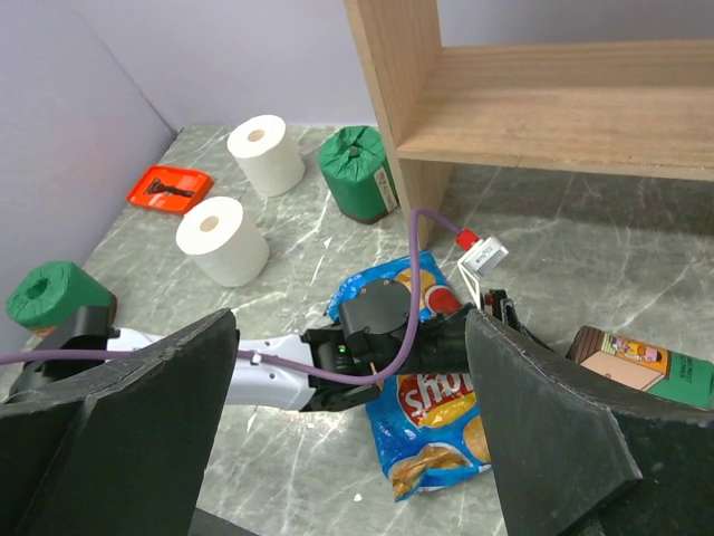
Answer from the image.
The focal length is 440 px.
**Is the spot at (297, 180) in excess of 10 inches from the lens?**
Yes.

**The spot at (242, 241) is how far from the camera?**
26.7 inches.

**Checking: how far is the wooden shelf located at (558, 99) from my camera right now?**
18.7 inches.

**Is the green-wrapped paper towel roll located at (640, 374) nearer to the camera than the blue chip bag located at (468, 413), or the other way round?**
The green-wrapped paper towel roll.

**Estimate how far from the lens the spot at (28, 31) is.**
29.8 inches.

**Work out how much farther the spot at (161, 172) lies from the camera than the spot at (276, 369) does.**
21.1 inches.

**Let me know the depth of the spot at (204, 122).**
40.2 inches.

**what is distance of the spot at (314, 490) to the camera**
20.6 inches.

